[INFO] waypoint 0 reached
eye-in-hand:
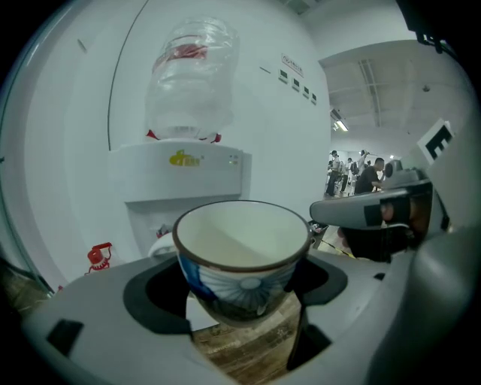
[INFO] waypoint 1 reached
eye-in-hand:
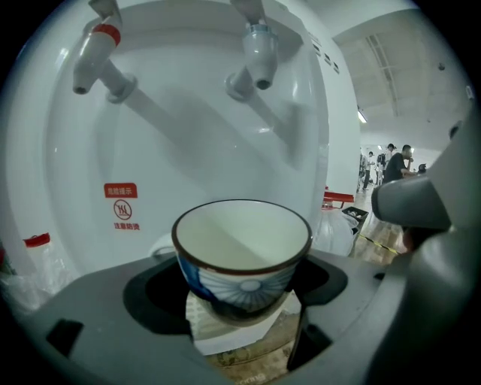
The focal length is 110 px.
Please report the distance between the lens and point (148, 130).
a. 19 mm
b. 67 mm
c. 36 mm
b
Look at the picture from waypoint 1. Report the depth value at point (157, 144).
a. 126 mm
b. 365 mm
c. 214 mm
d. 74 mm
d
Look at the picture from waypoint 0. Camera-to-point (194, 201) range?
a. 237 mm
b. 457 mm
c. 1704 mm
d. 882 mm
a
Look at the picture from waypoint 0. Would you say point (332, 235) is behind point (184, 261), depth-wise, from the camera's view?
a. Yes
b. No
a
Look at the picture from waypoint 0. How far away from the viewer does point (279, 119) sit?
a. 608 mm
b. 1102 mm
a
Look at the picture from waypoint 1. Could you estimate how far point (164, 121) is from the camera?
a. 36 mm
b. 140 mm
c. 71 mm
c
